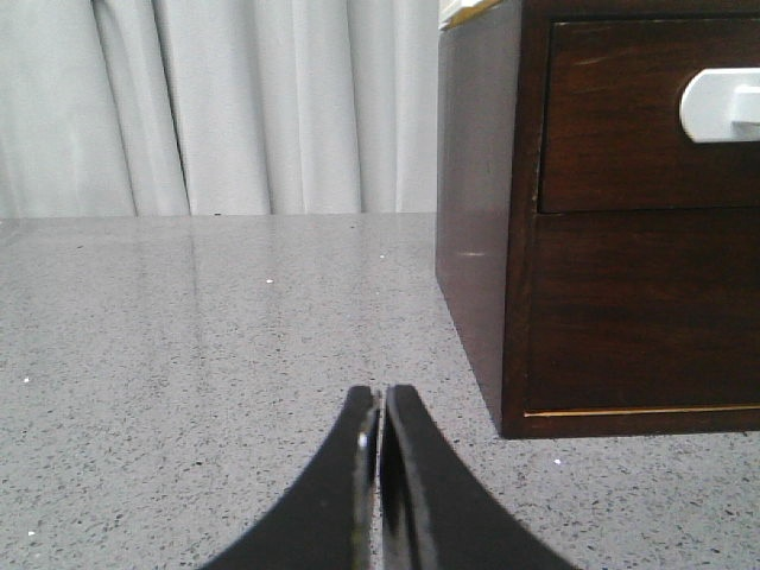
Still short of the drawer at (618, 119) after the jaws advance 30 centimetres straight ahead? (Y/N)
N
Calculate the gripper-frame translation, excluding approach, that aligns the gripper with the drawer at (618, 119). (in centimeters) Reply in plain English.
Go 10.3 centimetres to the right and 4.0 centimetres up.
